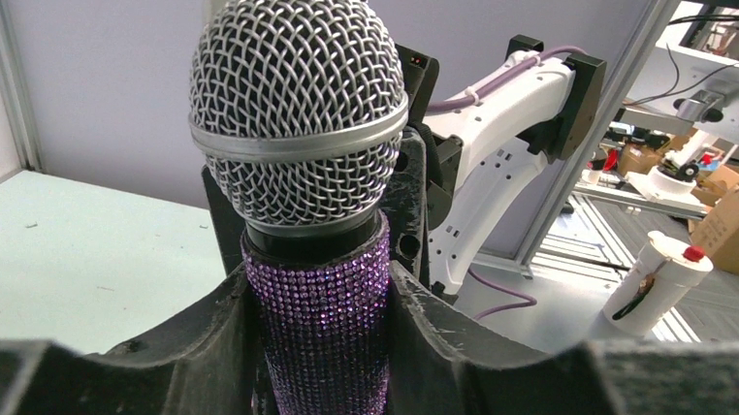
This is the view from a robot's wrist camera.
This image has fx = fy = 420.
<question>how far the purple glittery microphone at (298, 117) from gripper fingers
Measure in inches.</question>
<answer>3.0</answer>
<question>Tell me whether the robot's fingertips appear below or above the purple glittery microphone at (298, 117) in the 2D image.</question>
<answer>below</answer>
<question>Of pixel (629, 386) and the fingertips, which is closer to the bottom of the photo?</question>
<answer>pixel (629, 386)</answer>
